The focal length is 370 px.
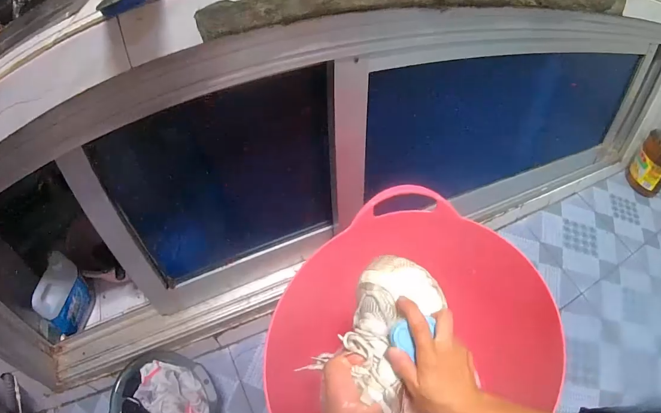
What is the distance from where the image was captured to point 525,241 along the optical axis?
96.0cm

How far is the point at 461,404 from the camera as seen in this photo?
0.33m

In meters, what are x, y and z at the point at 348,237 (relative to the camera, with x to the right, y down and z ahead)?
(0.027, 0.048, 0.558)

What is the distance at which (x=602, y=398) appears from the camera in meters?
0.64

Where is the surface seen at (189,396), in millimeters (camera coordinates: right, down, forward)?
(-316, 382, 661)

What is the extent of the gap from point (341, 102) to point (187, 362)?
2.067ft

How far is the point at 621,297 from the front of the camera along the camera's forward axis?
2.671 feet

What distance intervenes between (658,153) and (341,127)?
4.161 feet

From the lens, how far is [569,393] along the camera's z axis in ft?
2.15

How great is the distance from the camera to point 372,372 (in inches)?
15.20

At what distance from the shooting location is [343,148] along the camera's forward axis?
1.926ft

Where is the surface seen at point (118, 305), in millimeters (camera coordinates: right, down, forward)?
(-581, 243, 844)

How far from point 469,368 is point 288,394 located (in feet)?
0.74

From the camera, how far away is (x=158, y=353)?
729 mm

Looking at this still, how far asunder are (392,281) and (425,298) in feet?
0.16

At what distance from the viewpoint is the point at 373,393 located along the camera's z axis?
36.7 cm
